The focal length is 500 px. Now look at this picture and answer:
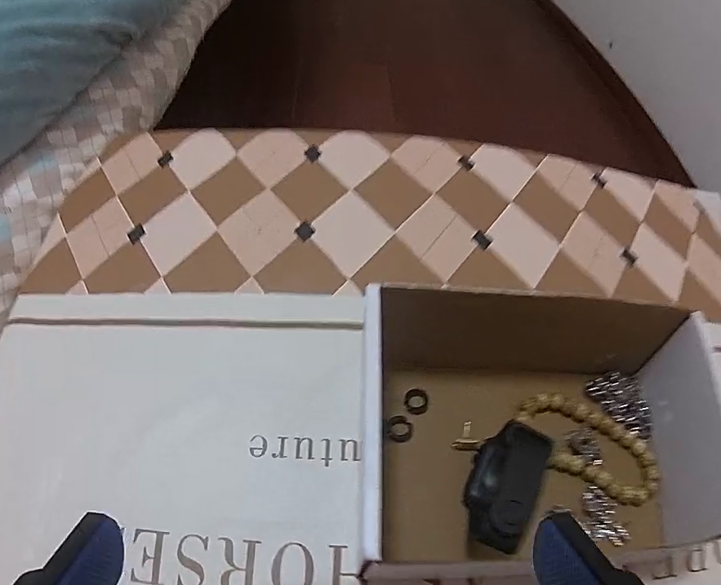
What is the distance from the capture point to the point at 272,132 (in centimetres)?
40.3

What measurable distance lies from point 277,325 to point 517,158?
9.89 inches

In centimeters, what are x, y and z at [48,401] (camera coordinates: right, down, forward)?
(-18.6, 5.9, 25.2)

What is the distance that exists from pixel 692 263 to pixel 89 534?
43.2 centimetres

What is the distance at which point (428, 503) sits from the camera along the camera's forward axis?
230 millimetres

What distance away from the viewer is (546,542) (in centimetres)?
9.8

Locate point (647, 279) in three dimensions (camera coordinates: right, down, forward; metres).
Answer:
(0.214, -0.017, 0.333)

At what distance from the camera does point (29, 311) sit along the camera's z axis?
0.948 ft

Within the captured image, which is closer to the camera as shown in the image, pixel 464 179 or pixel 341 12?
pixel 464 179

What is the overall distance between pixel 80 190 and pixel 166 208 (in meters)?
0.092

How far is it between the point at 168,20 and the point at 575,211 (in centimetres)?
56.7

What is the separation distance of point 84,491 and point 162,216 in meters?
0.201

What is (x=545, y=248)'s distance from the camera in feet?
1.117

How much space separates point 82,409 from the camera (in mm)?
250

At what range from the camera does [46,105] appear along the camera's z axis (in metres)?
0.360

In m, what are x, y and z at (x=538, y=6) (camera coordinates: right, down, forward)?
(0.802, -1.306, 1.890)

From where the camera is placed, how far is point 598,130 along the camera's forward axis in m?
1.283

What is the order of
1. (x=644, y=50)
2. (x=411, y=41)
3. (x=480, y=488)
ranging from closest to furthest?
(x=480, y=488) → (x=644, y=50) → (x=411, y=41)

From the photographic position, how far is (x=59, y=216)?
34.4 cm

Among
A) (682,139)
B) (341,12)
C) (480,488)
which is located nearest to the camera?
(480,488)

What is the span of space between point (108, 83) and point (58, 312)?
30.0 centimetres

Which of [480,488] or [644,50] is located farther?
[644,50]
